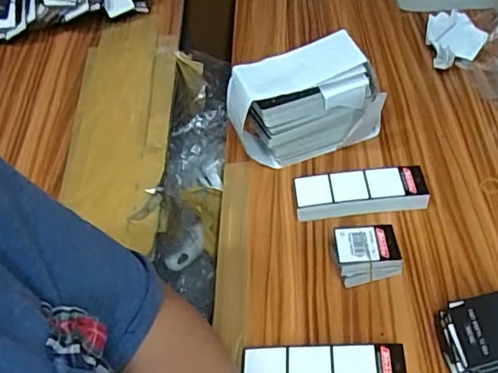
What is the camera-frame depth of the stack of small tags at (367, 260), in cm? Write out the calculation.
Edges: (334, 256), (401, 256)
Actual span parallel to the image plane ≈ 5.7 cm
Span in the image = 401 - 334 = 67 px
Focal length ≈ 540 px
Depth = focal length * actual span / span in the image = 540 * 5.7 / 67 = 45.9 cm
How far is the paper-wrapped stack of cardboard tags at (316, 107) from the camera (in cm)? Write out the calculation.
Edges: (231, 125), (375, 76)
Actual span parallel to the image plane ≈ 14.4 cm
Span in the image = sqrt((375 - 231)^2 + (125 - 76)^2) = 152 px
Depth = focal length * actual span / span in the image = 540 * 14.4 / 152 = 51.2 cm
